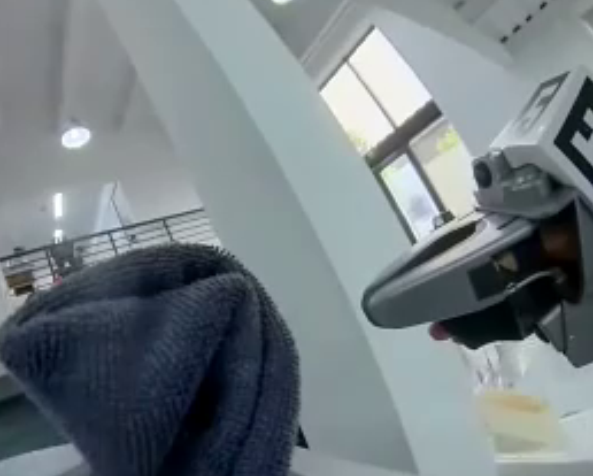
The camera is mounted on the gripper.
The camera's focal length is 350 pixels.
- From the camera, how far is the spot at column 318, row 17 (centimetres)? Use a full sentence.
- The spot at column 318, row 17 is at a depth of 523cm.
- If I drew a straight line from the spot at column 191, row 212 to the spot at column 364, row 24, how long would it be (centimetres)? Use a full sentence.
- The distance from the spot at column 191, row 212 to the spot at column 364, row 24 is 423cm.
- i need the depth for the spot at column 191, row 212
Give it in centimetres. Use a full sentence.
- The z-distance from the camera to the spot at column 191, row 212 is 566cm.
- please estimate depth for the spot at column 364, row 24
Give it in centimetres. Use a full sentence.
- Seen from the camera, the spot at column 364, row 24 lies at a depth of 547cm.
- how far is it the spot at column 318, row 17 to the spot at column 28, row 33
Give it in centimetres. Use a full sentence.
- The vector from the spot at column 318, row 17 to the spot at column 28, row 33 has a length of 431cm.
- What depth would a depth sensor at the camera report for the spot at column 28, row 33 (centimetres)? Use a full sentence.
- The spot at column 28, row 33 appears at a camera distance of 340cm.
